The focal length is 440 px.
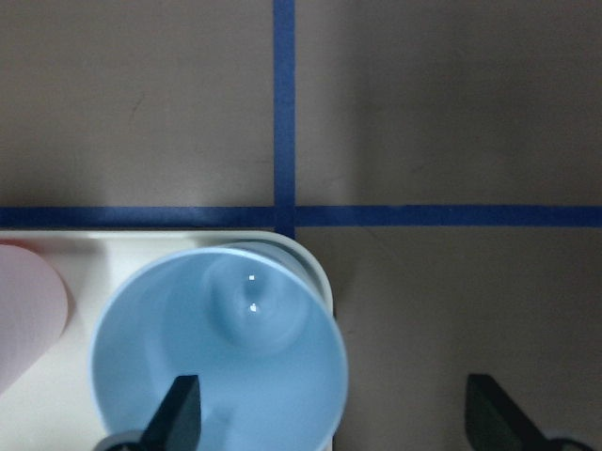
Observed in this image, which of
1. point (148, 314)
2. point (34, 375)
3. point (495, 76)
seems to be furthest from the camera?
point (34, 375)

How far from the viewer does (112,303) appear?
13.7 centimetres

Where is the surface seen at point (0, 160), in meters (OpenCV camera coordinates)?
(-0.144, -0.032, 0.207)

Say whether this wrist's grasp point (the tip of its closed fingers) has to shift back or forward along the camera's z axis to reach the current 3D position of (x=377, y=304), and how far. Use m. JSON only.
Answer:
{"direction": "forward", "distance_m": 0.051}

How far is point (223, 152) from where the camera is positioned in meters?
0.204

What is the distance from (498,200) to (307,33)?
0.117 m

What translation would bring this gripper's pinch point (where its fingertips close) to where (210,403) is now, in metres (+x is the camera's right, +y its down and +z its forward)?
(-0.049, 0.012, 0.013)

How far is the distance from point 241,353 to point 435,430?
0.105 m

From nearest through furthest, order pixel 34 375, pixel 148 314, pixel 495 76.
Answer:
pixel 148 314
pixel 495 76
pixel 34 375

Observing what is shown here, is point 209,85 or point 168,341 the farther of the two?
point 209,85

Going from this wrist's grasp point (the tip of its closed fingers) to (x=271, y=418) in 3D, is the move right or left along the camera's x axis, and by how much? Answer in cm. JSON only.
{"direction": "left", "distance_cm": 2.4}

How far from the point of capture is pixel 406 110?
199 millimetres

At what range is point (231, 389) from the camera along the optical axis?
182mm

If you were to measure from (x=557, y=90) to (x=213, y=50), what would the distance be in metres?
0.157

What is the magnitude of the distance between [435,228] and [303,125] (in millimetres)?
78

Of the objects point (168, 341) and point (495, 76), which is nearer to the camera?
point (168, 341)

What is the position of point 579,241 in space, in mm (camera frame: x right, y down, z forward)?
(130, 6, 204)

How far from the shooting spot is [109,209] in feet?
0.684

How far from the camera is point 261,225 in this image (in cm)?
20.8

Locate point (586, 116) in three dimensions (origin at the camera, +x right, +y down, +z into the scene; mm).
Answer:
(129, -50, 197)

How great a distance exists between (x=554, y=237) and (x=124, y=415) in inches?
7.69

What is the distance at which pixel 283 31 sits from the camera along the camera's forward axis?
19.6 cm

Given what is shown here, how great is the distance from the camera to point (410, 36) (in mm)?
195

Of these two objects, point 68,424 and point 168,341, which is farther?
point 68,424

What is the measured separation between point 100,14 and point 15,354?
0.492 feet

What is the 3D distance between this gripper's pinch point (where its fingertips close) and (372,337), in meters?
0.057

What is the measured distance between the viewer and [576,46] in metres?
0.194
